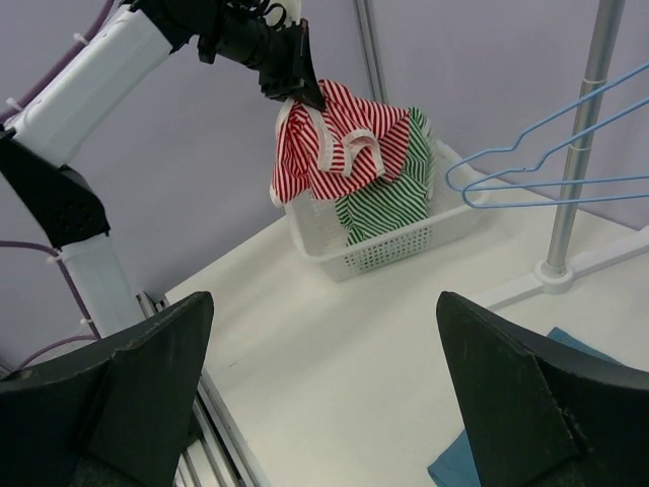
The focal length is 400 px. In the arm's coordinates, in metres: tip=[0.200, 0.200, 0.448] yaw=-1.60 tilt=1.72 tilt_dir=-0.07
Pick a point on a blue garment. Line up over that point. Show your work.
Blue garment: at (453, 469)
Spot straight below the gripper: below the image
Error right in the image ≈ 0.046 m
Error up in the image ≈ 0.083 m
Image right, in the arm's axes = (cos(yaw), sin(yaw)) = (cos(-1.60), sin(-1.60)) = (-0.029, -1.000)
Image up, in the arm's axes = (-sin(yaw), cos(yaw)) = (1.000, -0.029)
Move = error right * image right + error up * image up = 0.046 * (-0.029, -1.000) + 0.083 * (1.000, -0.029) = (0.082, -0.048) m
Target = tip + move = (0.200, 0.200) + (0.082, -0.048) = (0.282, 0.152) m
Distance to move = sqrt(0.082^2 + (-0.048)^2) = 0.095 m
Lined up to begin with (within 0.02 m)? 0.095 >= 0.02, so no
